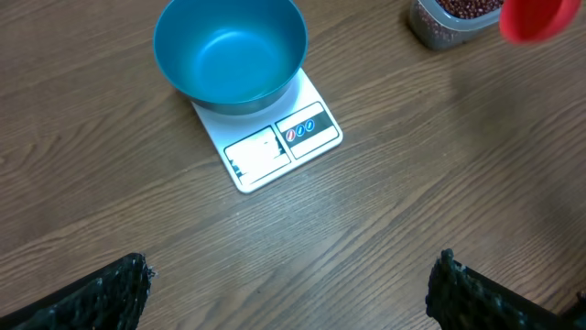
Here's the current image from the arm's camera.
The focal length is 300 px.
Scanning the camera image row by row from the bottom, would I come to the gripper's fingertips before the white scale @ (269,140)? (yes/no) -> Yes
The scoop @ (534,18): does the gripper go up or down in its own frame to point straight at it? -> up
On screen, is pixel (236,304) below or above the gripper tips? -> Below
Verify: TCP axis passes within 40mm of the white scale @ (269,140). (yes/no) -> No
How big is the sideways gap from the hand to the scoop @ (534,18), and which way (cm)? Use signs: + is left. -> -23.5
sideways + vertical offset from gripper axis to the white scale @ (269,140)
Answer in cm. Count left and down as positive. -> (3.0, 6.5)
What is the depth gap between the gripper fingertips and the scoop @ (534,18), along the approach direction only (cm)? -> 25.2
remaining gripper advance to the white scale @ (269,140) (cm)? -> 28.0
